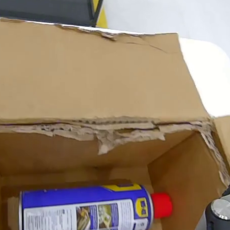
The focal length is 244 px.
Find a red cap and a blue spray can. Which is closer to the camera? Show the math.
Red cap: at (161, 204), depth ≈ 32.5 cm
Blue spray can: at (82, 215), depth ≈ 27.6 cm
Depths: 27.6 < 32.5
Closer: blue spray can
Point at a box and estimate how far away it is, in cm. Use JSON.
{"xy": [79, 67], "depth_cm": 24.2}
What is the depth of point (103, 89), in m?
0.237
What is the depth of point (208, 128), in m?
0.250
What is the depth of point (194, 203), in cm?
28.3
